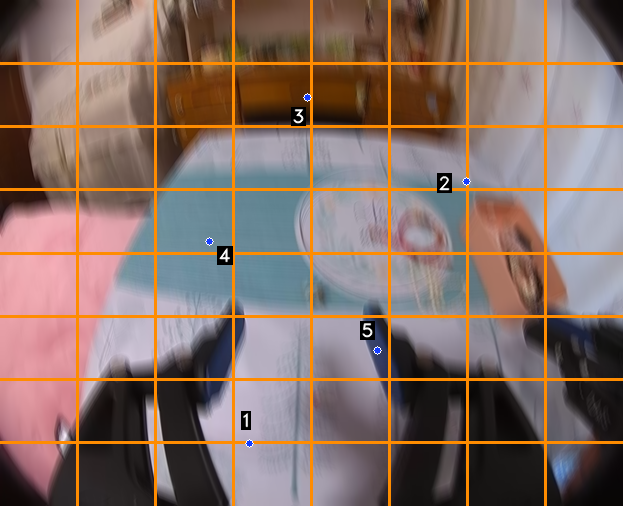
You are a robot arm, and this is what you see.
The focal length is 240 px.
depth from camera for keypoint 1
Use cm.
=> From the lens, keypoint 1 is about 14.2 cm away.
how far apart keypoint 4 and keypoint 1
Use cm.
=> The distance of keypoint 4 from keypoint 1 is about 22.5 cm.
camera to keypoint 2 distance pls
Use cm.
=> The distance from the camera to keypoint 2 comes out to 36.9 cm.
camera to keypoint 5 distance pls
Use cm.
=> The distance from the camera to keypoint 5 is 9.6 cm.
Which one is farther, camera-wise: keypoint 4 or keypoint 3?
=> Of keypoint 4 and keypoint 3, the more remote from the camera is keypoint 3.
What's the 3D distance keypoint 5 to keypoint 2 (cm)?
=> The real-world distance between keypoint 5 and keypoint 2 is approximately 42.1 cm.
